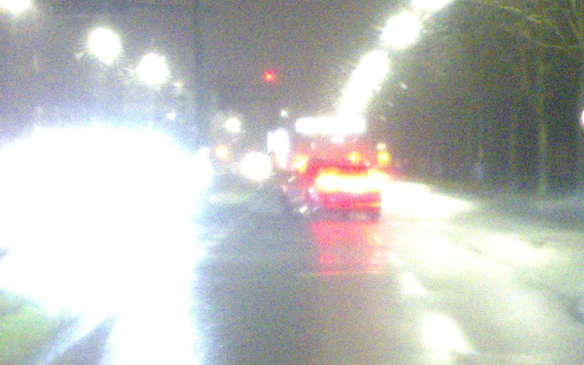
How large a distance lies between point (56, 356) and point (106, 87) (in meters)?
29.2

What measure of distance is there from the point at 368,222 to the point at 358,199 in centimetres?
63

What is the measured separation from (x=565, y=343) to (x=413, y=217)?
2911 centimetres

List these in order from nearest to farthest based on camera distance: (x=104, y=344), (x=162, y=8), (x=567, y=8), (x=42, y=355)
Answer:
(x=42, y=355), (x=104, y=344), (x=162, y=8), (x=567, y=8)

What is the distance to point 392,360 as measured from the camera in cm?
1399

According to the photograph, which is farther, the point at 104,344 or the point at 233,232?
the point at 233,232

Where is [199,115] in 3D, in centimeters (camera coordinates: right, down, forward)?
(-218, -155, 4224)

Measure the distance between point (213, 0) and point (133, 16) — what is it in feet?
6.90

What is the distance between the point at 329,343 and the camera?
15.3 meters

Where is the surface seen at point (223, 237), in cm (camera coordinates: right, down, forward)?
(-162, 129, 4226)

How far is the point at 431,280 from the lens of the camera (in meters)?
22.6

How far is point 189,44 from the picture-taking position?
4196 cm

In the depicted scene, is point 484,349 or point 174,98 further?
point 174,98

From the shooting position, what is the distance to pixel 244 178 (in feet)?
139

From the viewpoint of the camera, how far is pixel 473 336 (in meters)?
15.7

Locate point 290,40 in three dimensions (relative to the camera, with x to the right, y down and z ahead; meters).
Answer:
(-0.04, -3.33, 42.41)

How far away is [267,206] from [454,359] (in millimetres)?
28497

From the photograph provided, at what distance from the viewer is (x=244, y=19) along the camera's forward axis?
42.1 metres

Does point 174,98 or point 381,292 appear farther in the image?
point 174,98

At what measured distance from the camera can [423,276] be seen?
906 inches

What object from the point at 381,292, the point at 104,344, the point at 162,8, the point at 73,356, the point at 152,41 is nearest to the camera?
the point at 73,356

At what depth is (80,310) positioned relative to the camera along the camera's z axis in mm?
16163

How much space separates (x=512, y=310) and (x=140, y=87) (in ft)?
80.9
